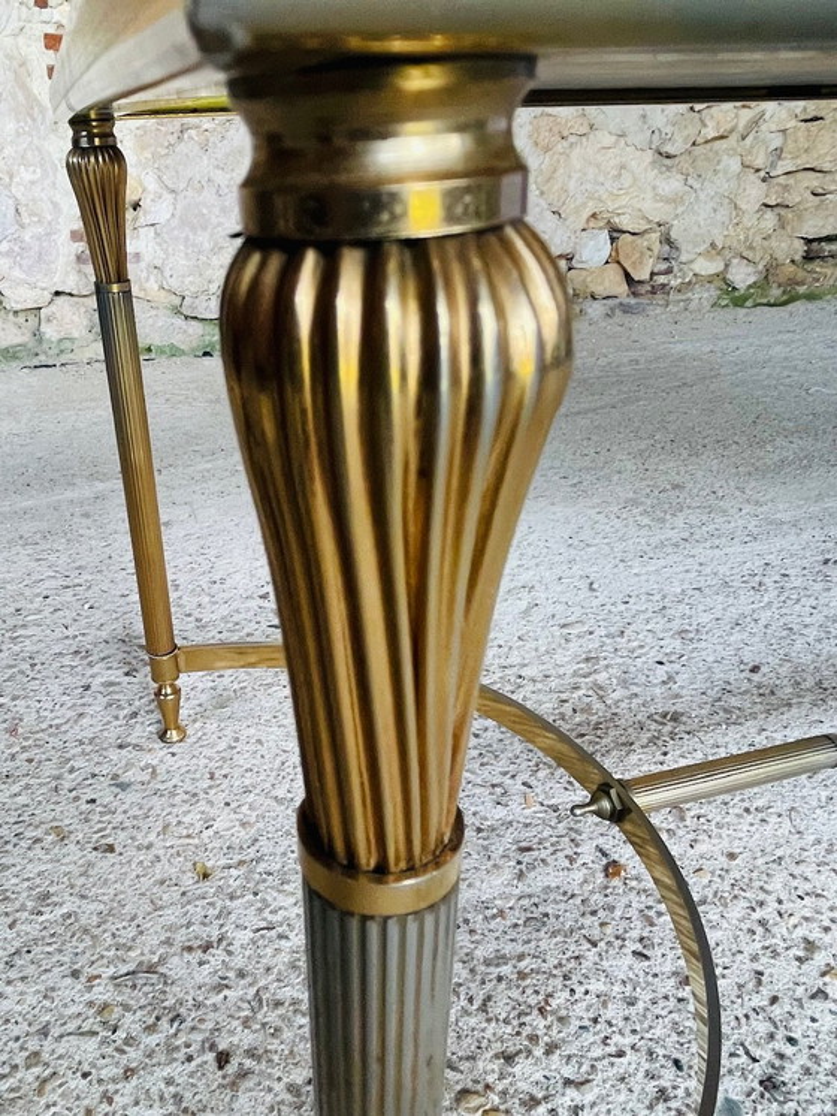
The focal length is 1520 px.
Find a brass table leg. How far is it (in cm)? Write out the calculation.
Position in the image: (386, 501)
Edges: (378, 1115), (393, 68)
Span in pixels = √((393 − 378)² + (1115 − 68)²) = 1047 px
Real span ≈ 13.8 cm
Distance = focal length × real span ÷ span in pixels = 1520 × 13.8 ÷ 1047 = 20.0 cm
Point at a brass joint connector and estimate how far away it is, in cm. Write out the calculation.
Position in the image: (378, 883)
Edges: (302, 872), (456, 883)
Span in pixels = √((456 − 302)² + (883 − 872)²) = 154 px
Real span ≈ 2.5 cm
Distance = focal length × real span ÷ span in pixels = 1520 × 2.5 ÷ 154 = 24.7 cm
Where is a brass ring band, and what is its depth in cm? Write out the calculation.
Position in the image: (384, 210)
Edges: (244, 219), (525, 201)
Span in pixels = √((525 − 244)² + (219 − 201)²) = 282 px
Real span ≈ 3.5 cm
Distance = focal length × real span ÷ span in pixels = 1520 × 3.5 ÷ 282 = 18.9 cm
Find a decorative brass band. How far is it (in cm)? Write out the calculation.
Position in the image: (383, 150)
Edges: (254, 159), (508, 138)
Span in pixels = √((508 − 254)² + (159 − 138)²) = 255 px
Real span ≈ 3.2 cm
Distance = focal length × real span ÷ span in pixels = 1520 × 3.2 ÷ 255 = 19.1 cm
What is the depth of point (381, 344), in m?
0.186
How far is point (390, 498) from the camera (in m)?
0.199
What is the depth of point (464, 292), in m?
0.189
